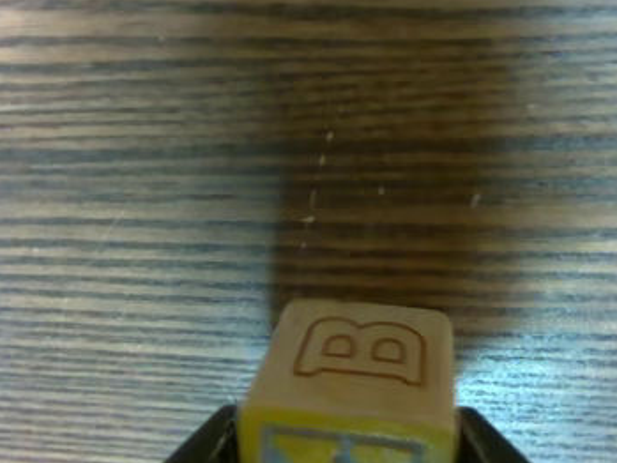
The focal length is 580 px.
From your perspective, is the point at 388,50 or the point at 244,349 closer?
the point at 388,50

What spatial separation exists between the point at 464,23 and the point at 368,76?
1.6 centimetres

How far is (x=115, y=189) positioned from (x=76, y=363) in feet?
0.13

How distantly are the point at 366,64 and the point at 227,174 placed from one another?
0.098 ft

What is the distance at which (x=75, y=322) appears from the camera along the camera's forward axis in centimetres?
11.7

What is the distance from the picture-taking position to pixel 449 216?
9.4 centimetres

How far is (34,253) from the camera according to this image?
11.2 cm

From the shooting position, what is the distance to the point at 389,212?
9.6 cm

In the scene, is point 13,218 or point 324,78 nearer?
point 324,78

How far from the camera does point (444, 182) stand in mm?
92

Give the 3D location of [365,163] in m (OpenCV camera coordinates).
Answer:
(0.009, -0.011, 0.094)

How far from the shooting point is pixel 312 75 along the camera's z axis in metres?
0.09

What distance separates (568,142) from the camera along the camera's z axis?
86mm

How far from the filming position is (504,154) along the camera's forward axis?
0.291 ft

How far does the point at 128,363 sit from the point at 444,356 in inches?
2.56

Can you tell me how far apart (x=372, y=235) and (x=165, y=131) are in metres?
0.04

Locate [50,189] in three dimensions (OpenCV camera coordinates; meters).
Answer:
(-0.046, -0.008, 0.106)

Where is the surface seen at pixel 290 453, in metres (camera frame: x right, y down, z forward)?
(-0.002, 0.031, 0.082)

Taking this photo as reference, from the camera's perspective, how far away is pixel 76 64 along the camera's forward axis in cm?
9.6

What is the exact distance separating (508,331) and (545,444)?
0.03m
